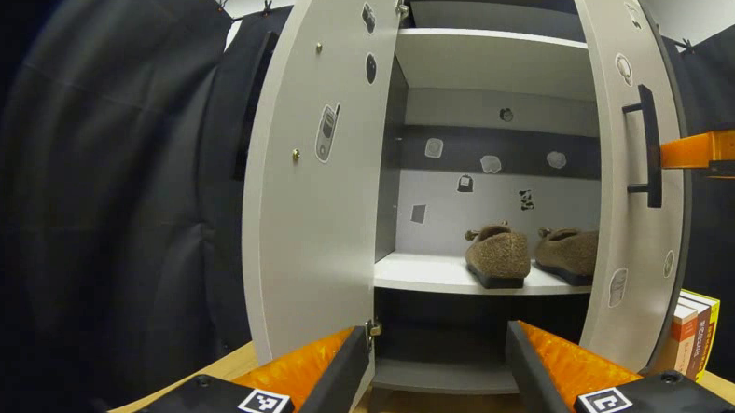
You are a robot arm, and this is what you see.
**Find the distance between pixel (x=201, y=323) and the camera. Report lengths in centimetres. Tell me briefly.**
96.3 cm from the camera.

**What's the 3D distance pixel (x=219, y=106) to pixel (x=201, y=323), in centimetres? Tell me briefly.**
Roughly 94.7 cm in a straight line.

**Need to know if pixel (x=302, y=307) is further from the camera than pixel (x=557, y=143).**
No.

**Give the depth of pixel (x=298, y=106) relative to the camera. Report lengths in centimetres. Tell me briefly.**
Its depth is about 22.0 cm.

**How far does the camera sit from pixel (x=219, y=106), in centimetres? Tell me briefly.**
The depth is 102.8 cm.

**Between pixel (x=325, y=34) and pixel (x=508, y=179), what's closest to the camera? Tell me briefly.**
pixel (x=325, y=34)

